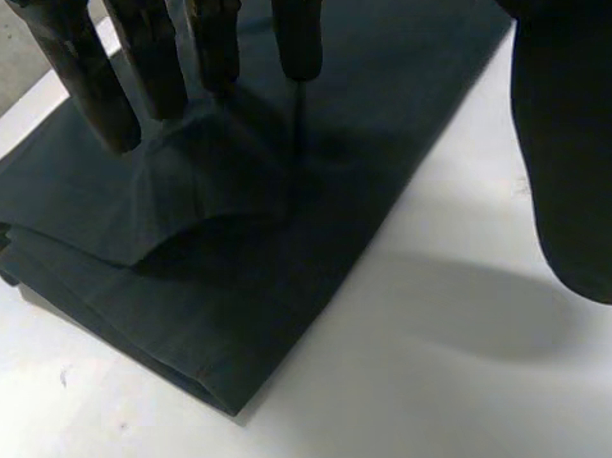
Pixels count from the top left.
farther from lens, the point at (27, 319) or the point at (438, 402):
The point at (27, 319)
the point at (561, 408) distance from lens:
12 centimeters
viewer distance to the point at (510, 435):
12 centimeters
